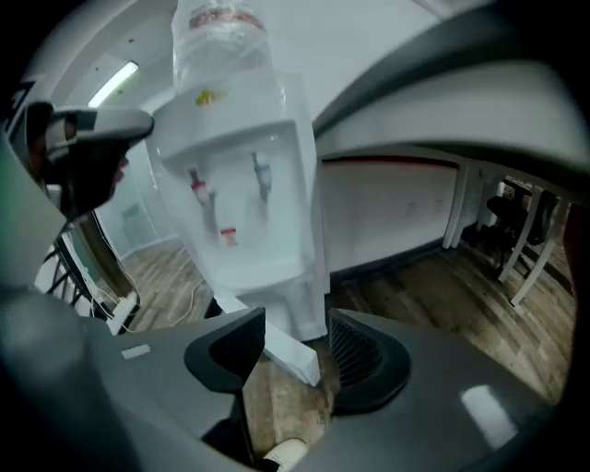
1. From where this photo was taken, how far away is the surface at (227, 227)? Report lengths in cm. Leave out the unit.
27.6
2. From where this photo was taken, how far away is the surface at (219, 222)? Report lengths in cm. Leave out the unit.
26.8
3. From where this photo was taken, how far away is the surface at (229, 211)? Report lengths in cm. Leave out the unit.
26.2
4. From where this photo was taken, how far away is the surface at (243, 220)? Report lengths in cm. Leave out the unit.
27.7
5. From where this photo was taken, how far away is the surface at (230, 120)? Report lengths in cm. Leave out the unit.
16.8
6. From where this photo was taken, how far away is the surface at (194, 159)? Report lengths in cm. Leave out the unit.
19.6
